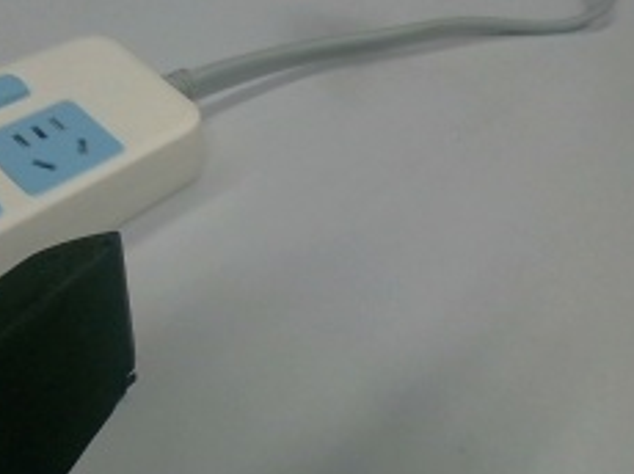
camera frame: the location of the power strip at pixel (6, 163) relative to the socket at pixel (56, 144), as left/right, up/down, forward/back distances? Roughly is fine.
left: 1 cm, then down: 1 cm, then back: 1 cm
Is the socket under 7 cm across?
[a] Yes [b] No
[a]
